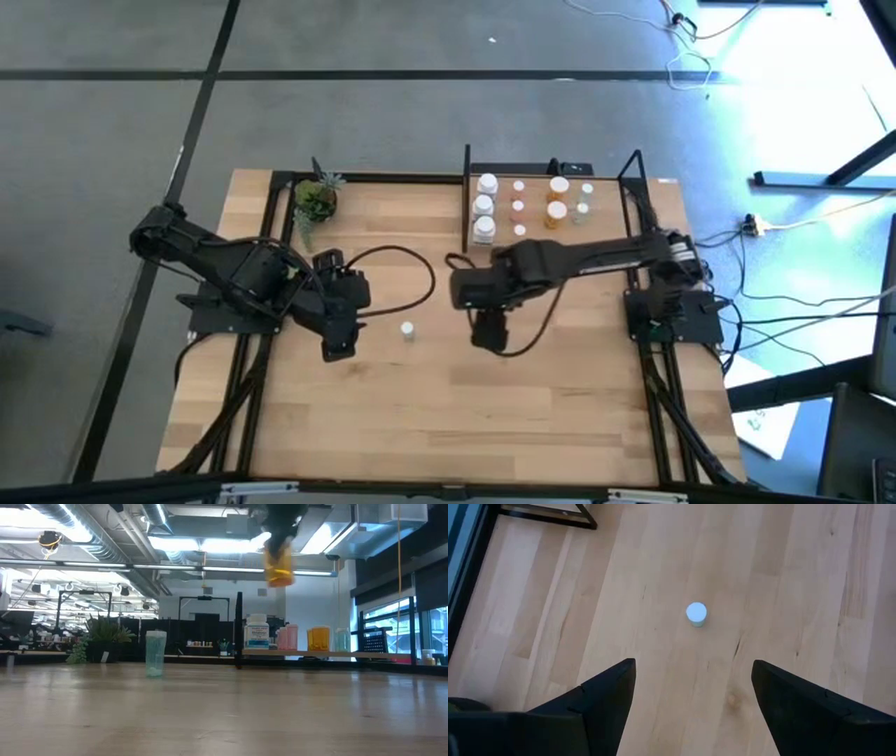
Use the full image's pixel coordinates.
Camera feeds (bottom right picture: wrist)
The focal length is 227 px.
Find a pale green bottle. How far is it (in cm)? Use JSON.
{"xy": [696, 614], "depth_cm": 30.0}
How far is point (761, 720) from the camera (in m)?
0.331
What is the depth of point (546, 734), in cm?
4.5
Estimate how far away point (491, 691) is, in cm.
38.4
